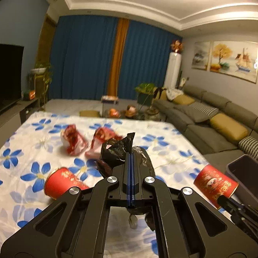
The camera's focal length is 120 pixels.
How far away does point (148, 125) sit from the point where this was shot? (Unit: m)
Approx. 0.617 m
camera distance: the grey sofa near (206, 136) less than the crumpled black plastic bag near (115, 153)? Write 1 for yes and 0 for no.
0
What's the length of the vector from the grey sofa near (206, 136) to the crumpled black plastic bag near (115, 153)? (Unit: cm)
Approx. 148.1 cm
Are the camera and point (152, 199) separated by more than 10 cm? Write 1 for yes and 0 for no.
0
